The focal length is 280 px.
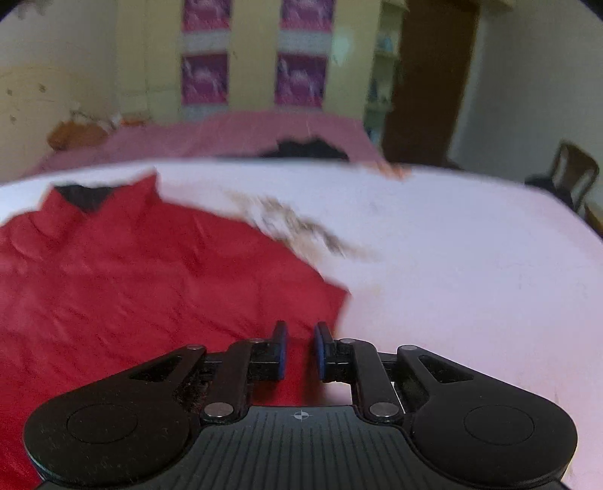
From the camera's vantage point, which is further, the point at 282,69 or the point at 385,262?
the point at 282,69

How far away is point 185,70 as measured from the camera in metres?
1.660

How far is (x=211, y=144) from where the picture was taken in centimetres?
127.2

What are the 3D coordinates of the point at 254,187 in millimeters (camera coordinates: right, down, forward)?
(-67, -102, 376)

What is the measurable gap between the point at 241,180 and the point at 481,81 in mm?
2888

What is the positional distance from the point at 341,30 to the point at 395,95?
2.657 feet

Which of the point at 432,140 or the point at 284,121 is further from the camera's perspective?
the point at 432,140

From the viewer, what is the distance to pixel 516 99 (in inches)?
61.55

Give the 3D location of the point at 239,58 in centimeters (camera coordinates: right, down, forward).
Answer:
(-46.7, -148.5, 165.7)

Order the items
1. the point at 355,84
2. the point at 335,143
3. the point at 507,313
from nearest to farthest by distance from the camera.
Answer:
1. the point at 507,313
2. the point at 335,143
3. the point at 355,84

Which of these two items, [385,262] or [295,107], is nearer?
[385,262]

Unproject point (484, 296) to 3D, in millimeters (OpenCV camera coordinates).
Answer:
(192, 35, 260)

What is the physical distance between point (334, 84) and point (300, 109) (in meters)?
0.329

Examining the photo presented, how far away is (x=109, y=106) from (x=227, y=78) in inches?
37.19

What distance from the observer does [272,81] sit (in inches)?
71.03

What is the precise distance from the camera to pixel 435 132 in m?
2.335

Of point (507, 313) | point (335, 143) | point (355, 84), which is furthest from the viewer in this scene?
point (355, 84)

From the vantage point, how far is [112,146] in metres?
1.318

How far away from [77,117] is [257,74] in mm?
1306

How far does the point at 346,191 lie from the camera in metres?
0.385

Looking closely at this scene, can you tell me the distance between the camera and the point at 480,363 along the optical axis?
0.201m

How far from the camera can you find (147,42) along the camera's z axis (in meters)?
1.427

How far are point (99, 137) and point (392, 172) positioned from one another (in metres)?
1.731
